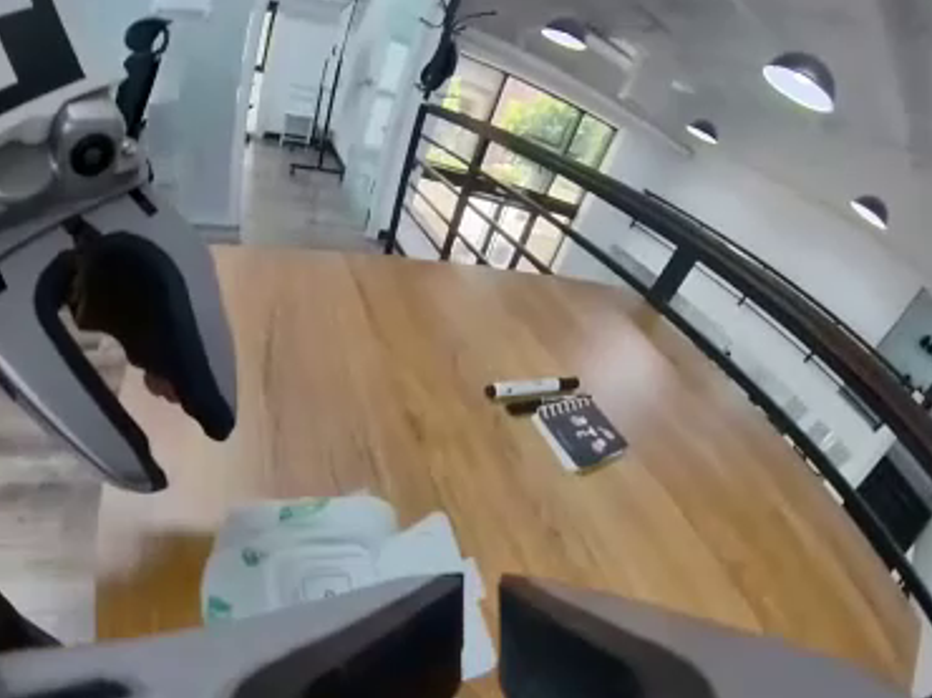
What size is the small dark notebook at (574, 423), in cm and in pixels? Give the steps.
True span ≈ 8.8 cm
Opposite edges: (559, 401), (601, 463)
Span in the image = √((601 − 559)² + (463 − 401)²) = 75 px
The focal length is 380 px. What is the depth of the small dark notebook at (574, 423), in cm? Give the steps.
Distance from the camera = focal length × true span / span in the image = 380 × 8.8 / 75 = 44.6 cm
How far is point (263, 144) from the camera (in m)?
3.499
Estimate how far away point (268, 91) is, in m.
3.136
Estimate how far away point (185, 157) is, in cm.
161.7
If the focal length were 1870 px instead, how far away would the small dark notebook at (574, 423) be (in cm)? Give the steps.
Distance from the camera = focal length × true span / span in the image = 1870 × 8.8 / 75 = 219.4 cm
